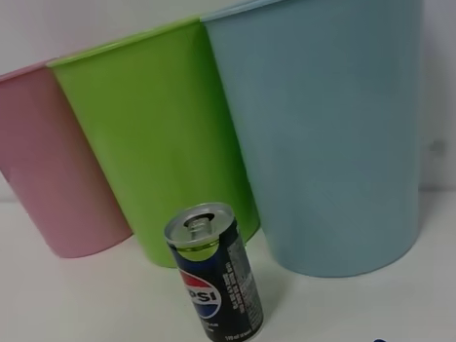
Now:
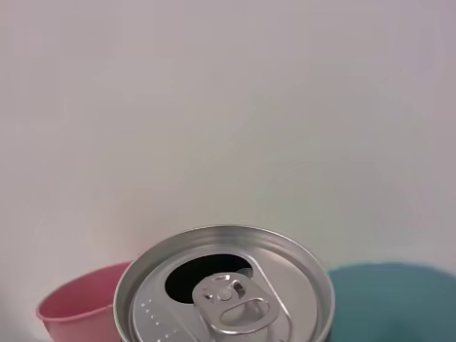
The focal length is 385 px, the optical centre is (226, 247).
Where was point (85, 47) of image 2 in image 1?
out of view
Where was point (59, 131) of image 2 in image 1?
out of view
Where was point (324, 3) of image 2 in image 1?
out of view
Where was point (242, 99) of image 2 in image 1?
out of view
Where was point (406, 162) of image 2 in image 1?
out of view
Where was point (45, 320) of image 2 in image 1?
out of view
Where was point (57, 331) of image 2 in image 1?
out of view
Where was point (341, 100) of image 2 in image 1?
out of view
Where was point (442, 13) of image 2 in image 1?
out of view
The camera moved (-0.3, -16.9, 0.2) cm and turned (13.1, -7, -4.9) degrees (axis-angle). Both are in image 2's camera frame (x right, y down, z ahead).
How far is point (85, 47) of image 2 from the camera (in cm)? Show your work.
In image 1: out of view, so can't triangulate
Estimated depth ≈ 47.2 cm
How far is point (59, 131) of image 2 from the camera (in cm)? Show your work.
In image 1: out of view, so can't triangulate
Estimated depth ≈ 55.7 cm
